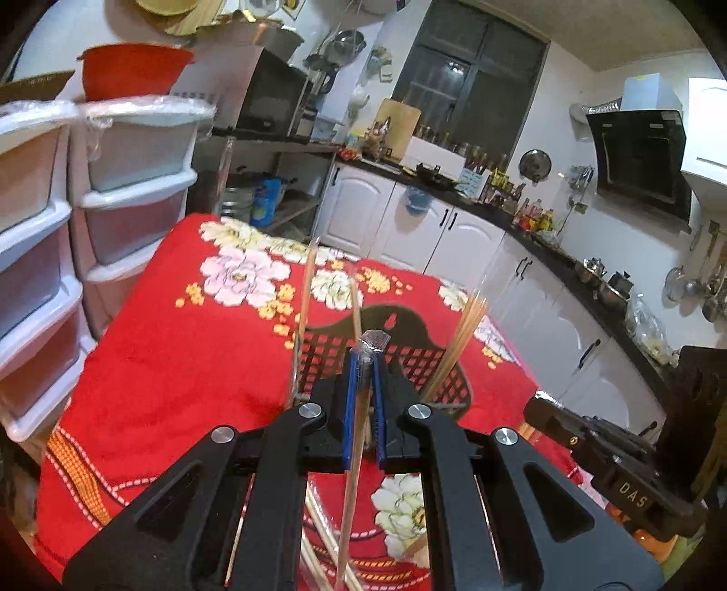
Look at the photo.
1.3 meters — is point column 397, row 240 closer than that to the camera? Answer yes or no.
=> no
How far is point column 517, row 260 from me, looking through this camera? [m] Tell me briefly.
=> Looks like 1.50 meters.
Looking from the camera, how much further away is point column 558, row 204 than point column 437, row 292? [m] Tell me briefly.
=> 1.22 meters, approximately.
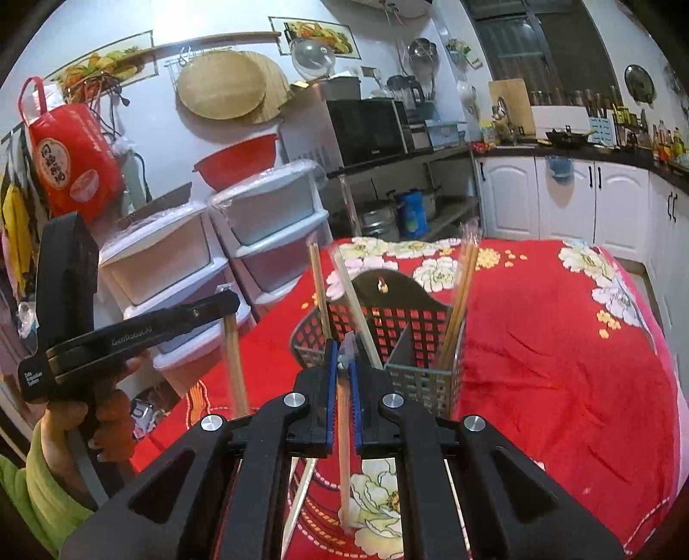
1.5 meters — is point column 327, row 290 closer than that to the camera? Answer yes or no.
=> yes
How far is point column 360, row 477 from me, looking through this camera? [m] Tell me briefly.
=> Looks like 0.22 meters.
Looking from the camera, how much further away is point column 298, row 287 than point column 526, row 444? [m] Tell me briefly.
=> 0.47 meters, approximately.
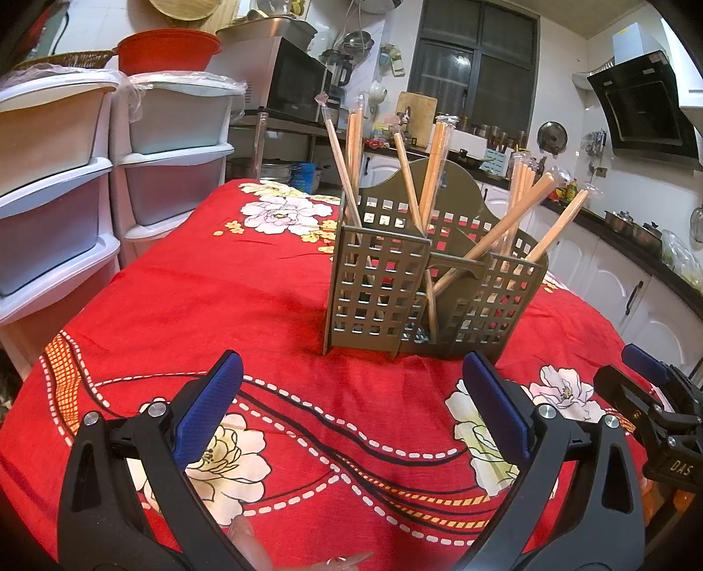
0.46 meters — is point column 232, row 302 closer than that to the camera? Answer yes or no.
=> yes
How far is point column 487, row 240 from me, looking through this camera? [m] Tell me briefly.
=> Looks like 0.18 meters.
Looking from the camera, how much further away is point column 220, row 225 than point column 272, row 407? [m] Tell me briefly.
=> 0.24 meters, approximately.
